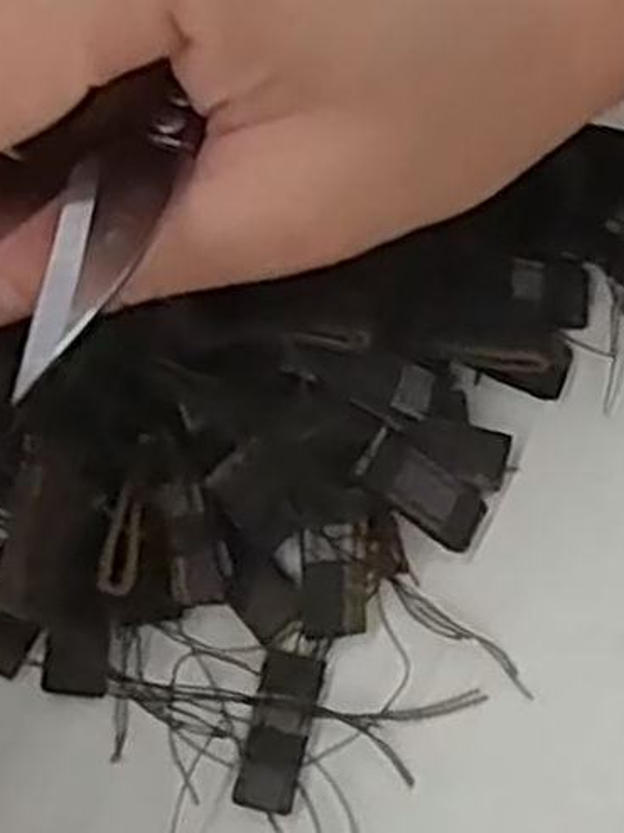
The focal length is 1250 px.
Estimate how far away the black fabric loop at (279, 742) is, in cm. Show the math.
Endpoints: (298, 652), (259, 811)
True size ≈ 2.5 cm
Size in pixels = √((298 − 259)² + (811 − 652)²) = 164 px
Depth = focal length × true size / size in pixels = 1250 × 2.5 / 164 = 19.1 cm
